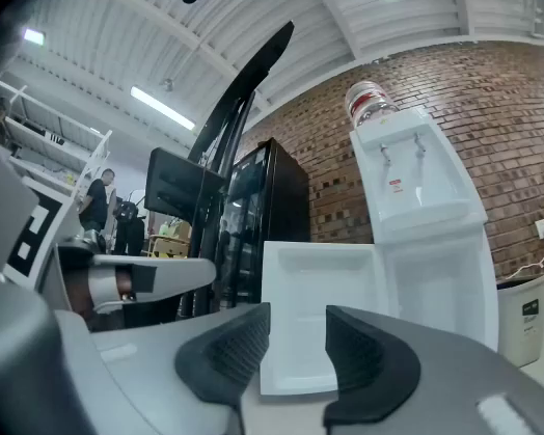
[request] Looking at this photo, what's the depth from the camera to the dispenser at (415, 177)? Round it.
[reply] about 33 centimeters
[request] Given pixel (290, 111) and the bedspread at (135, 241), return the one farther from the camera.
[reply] no bedspread in this image
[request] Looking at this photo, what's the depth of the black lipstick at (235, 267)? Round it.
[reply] not visible
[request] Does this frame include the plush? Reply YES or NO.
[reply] NO
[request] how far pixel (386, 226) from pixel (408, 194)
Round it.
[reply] about 12 centimeters
